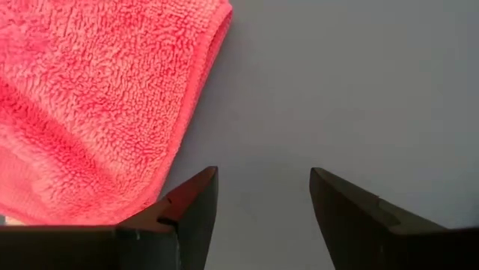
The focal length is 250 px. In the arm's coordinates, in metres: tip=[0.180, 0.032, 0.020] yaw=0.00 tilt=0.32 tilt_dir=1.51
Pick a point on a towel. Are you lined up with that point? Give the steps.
Towel: at (107, 59)
Going straight down, the gripper lands at: (257, 166)
Gap right in the image ~ -0.075 m
Gap up in the image ~ 0.055 m
Image right, in the arm's axes = (cos(yaw), sin(yaw)) = (cos(0.00), sin(0.00)) = (1.000, 0.000)
Image up, in the arm's axes = (-sin(yaw), cos(yaw)) = (0.000, 1.000)
Move = gap right * image right + gap up * image up = -0.075 * (1.000, 0.000) + 0.055 * (0.000, 1.000) = (-0.075, 0.055) m
Target = tip + move = (0.180, 0.032) + (-0.075, 0.055) = (0.105, 0.087) m
Distance to move = sqrt((-0.075)**2 + 0.055**2) = 0.093 m
Lined up (within 0.02 m)? 0.093 >= 0.02, so no
